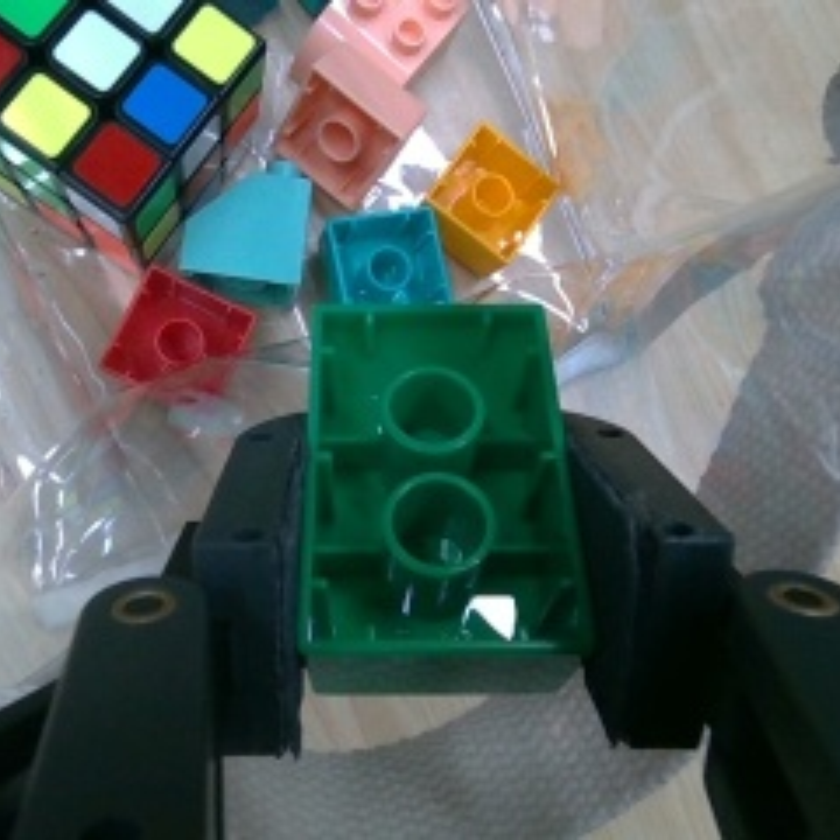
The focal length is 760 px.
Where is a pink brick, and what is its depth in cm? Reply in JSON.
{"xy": [355, 117], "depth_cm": 21.7}
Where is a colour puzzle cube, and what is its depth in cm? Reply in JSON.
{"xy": [92, 92], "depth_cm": 16.8}
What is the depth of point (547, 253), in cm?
25.3
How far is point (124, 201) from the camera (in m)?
0.169
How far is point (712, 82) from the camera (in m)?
0.273
